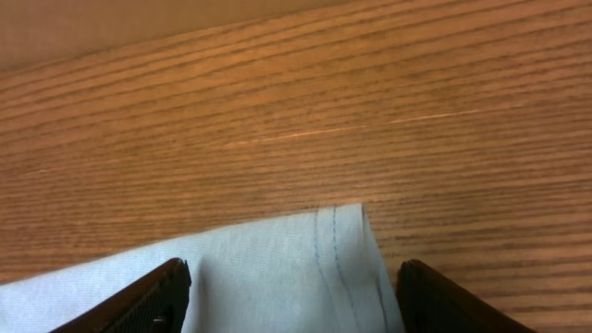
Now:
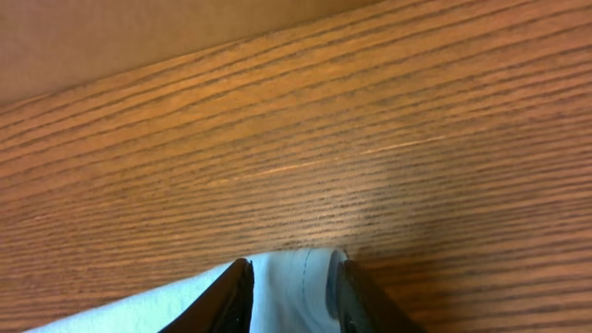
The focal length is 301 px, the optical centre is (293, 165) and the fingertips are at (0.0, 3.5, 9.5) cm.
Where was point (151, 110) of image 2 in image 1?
[173, 75]
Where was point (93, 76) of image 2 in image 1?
[119, 42]
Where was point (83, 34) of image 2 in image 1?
out of view
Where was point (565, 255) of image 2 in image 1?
out of view
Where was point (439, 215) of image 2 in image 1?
[473, 185]
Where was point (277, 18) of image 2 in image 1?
out of view
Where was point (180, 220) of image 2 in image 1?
[192, 179]
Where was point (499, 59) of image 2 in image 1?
[534, 42]
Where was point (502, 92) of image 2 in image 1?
[539, 71]
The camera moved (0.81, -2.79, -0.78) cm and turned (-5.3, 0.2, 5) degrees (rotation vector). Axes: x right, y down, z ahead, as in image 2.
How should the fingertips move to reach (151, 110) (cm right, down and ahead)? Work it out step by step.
Same point in image 1: (173, 75)
Lens distortion: small
With the camera's turn undone = (173, 75) rotated by (5.3, -0.2, -5) degrees = (159, 55)
Disparity in y = 55 − 110 = -55 px
Pixels from centre = 55 − 165 = -110 px
Depth = (focal length × move down − pixels from centre × move ahead) / disparity = (301 × (-2.79) − (-110) × (-0.78)) / (-55) = (-839.79 − 85.8) / (-55) = -925.59 / (-55) = 16.8 cm
Right of the camera = (x − centre x) × depth / focal length = (151 − 293) × 16.8 / 301 = -7.9 cm
Down from the camera = (y − centre y) × depth / focal length = (110 − 165) × 16.8 / 301 = -3.1 cm
Offset = (right, down, depth) − fingertips = (-7.9, -3.1, 16.8) − (0.0, 3.5, 9.5) = (-7.9, -6.6, 7.3) cm
If I closed now, would that point be between the fingertips? no
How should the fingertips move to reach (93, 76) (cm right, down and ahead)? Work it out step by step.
Same point in image 1: (119, 42)
Lens distortion: small
With the camera's turn undone = (119, 42) rotated by (5.3, -0.2, -5) degrees = (99, 25)
Disparity in y = 25 − 76 = -51 px
Pixels from centre = 25 − 165 = -140 px
Depth = (focal length × move down − pixels from centre × move ahead) / disparity = (301 × (-2.79) − (-140) × (-0.78)) / (-51) = (-839.79 − 109.2) / (-51) = -948.99 / (-51) = 18.6 cm
Right of the camera ≈ -12.5 cm
Down from the camera ≈ -5.6 cm
Offset = (right, down, depth) − fingertips = (-12.5, -5.6, 18.6) − (0.0, 3.5, 9.5) = (-12.5, -9.1, 9.1) cm
If I closed now, would that point be between the fingertips? no
